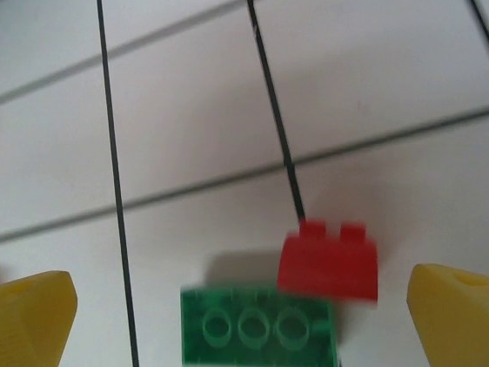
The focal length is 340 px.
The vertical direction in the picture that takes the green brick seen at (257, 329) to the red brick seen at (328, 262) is up.
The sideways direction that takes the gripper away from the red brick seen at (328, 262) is left.
